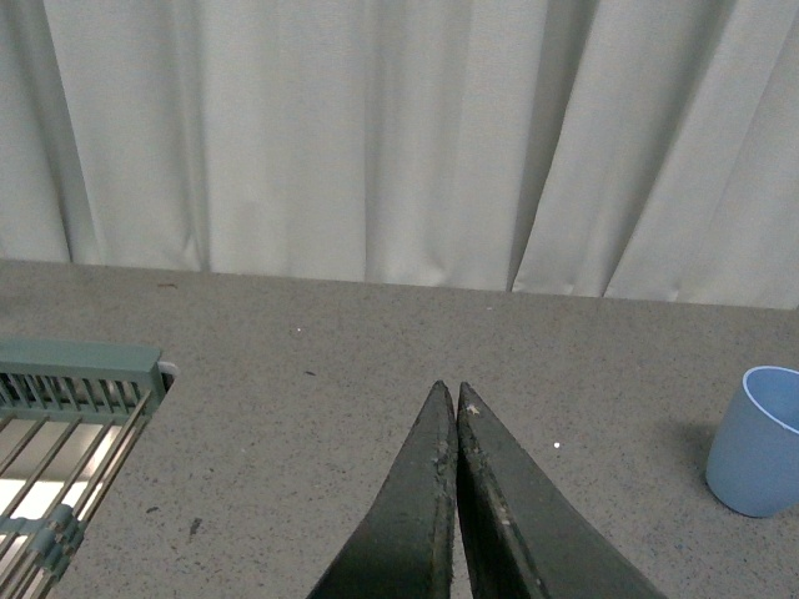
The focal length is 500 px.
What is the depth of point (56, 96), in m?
0.563
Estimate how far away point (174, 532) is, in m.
0.360
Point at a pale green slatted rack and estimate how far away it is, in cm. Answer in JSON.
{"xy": [81, 399], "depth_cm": 51.7}
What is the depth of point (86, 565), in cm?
33.7
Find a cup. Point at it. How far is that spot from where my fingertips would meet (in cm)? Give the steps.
Where the fingertips would meet: pixel (449, 397), depth: about 10.2 cm
Cup: pixel (753, 462), depth: about 37.3 cm
Forward = object depth - fingertip depth = 37.3 - 10.2 = 27.1 cm
Right of the fingertips: about 25.8 cm
Down from the fingertips: about 9.9 cm
Distance = sqrt(forward^2 + right^2 + down^2) = sqrt(27.1^2 + 25.8^2 + 9.9^2) = 38.7 cm
